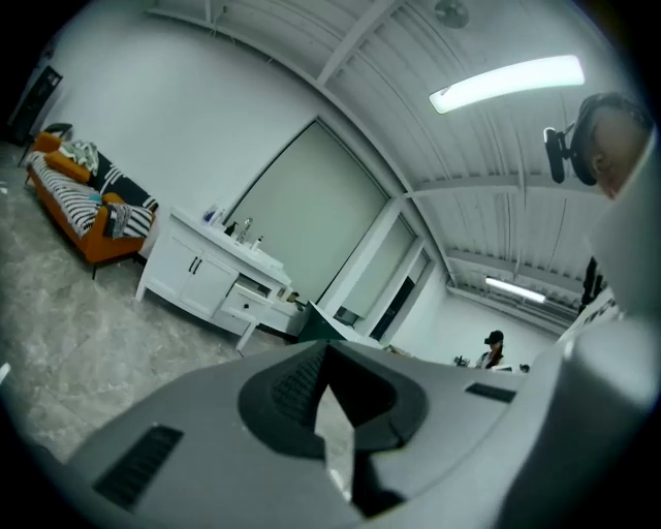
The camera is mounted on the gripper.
Distance from camera: which is greater, the spot at pixel (308, 281) or the cabinet at (206, 276)? Reply in plain English.
The spot at pixel (308, 281) is deeper.
Depth-wise, the spot at pixel (305, 208) or the spot at pixel (466, 250): which comes first? Reply in plain English.
The spot at pixel (305, 208), by the look of it.
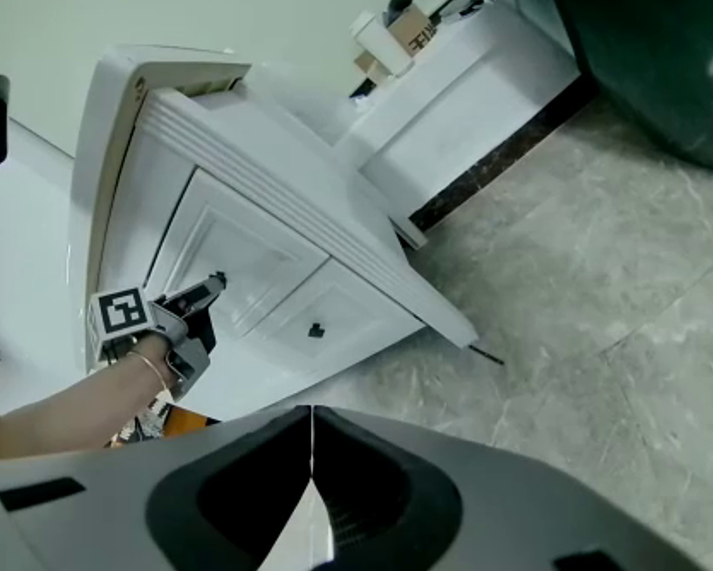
Distance from camera: which is greater, the spot at pixel (428, 320) or the spot at pixel (450, 209)? Reply in plain English.
The spot at pixel (450, 209) is deeper.
Depth-wise, the spot at pixel (236, 311) or the spot at pixel (149, 334): which comes first? Reply in plain English.
The spot at pixel (149, 334), by the look of it.
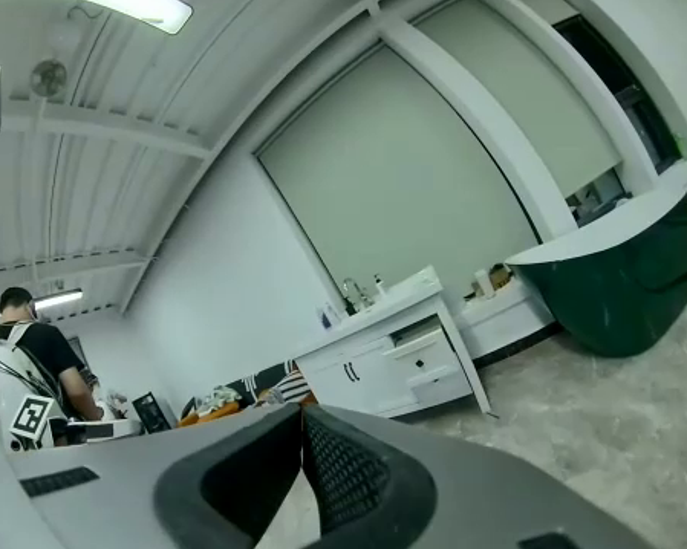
Distance from camera: which is greater, the spot at pixel (334, 116) or the spot at pixel (178, 314)? Reply in plain English.
The spot at pixel (178, 314) is deeper.
Depth-wise, the spot at pixel (424, 190) or the spot at pixel (123, 315): which comes first? Reply in plain English.
The spot at pixel (424, 190), by the look of it.
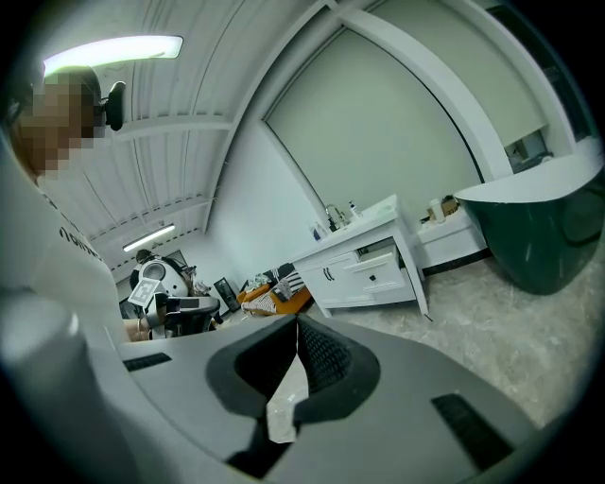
Distance from camera: which is greater, the spot at pixel (269, 200) or the cabinet at (350, 269)? Reply in plain English.
The spot at pixel (269, 200) is deeper.
Depth-wise, the spot at pixel (204, 214) or the spot at pixel (211, 157): which comes first? Reply in plain English.
The spot at pixel (211, 157), by the look of it.
